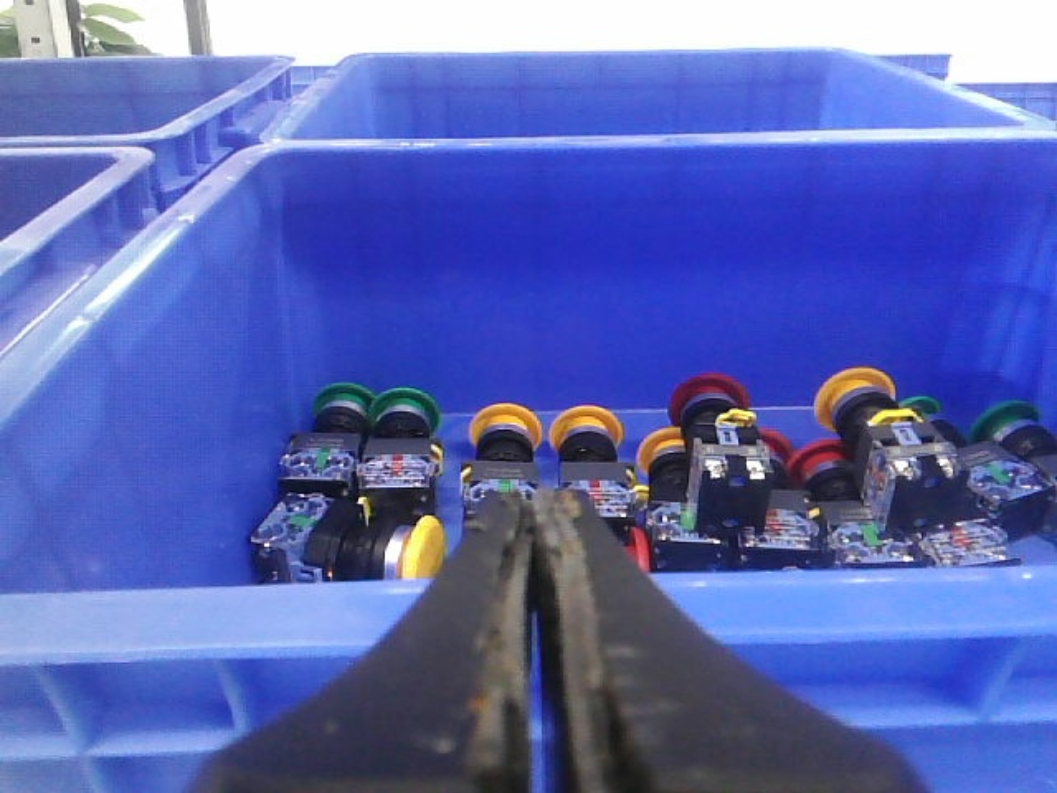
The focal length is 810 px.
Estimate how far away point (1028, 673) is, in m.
0.173
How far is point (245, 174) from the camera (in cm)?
37.0
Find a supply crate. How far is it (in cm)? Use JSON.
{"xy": [530, 94], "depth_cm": 68.0}
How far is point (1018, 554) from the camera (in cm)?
37.9
